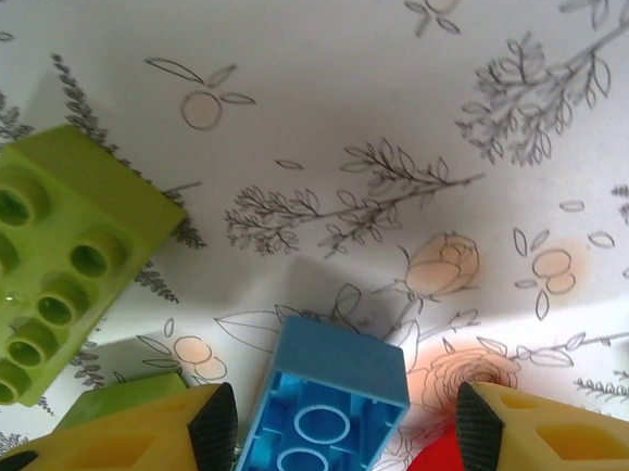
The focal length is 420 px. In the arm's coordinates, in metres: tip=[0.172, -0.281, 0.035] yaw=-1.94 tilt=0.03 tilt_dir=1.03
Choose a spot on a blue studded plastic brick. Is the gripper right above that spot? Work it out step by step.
Blue studded plastic brick: pixel (334, 367)
Going straight down, the gripper lands at: (345, 388)
Gap right in the picture ≈ -0.003 m
Gap up in the picture ≈ 0.004 m
Picture right, in the arm's axes = (cos(yaw), sin(yaw)) = (cos(-1.94), sin(-1.94)) = (-0.361, -0.933)
Picture up, in the arm's axes = (-sin(yaw), cos(yaw)) = (0.933, -0.361)
Move = gap right * picture right + gap up * picture up = -0.003 * (-0.361, -0.933) + 0.004 * (0.933, -0.361) = (0.005, 0.001) m
Target = tip + move = (0.172, -0.281) + (0.005, 0.001) = (0.177, -0.280) m
Distance to move = sqrt(0.005^2 + 0.001^2) = 0.005 m
Lined up (within 0.02 m)? 0.005 < 0.02, so yes
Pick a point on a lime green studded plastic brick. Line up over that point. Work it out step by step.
Lime green studded plastic brick: pixel (62, 264)
Going straight down, the gripper lands at: (345, 388)
Gap right in the picture ≈ -0.057 m
Gap up in the picture ≈ 0.033 m
Picture right, in the arm's axes = (cos(yaw), sin(yaw)) = (cos(-1.94), sin(-1.94)) = (-0.361, -0.933)
Picture up, in the arm's axes = (-sin(yaw), cos(yaw)) = (0.933, -0.361)
Move = gap right * picture right + gap up * picture up = -0.057 * (-0.361, -0.933) + 0.033 * (0.933, -0.361) = (0.051, 0.041) m
Target = tip + move = (0.172, -0.281) + (0.051, 0.041) = (0.223, -0.240) m
Distance to move = sqrt(0.051^2 + 0.041^2) = 0.065 m
Lined up already (within 0.02 m)? 0.065 >= 0.02, so no
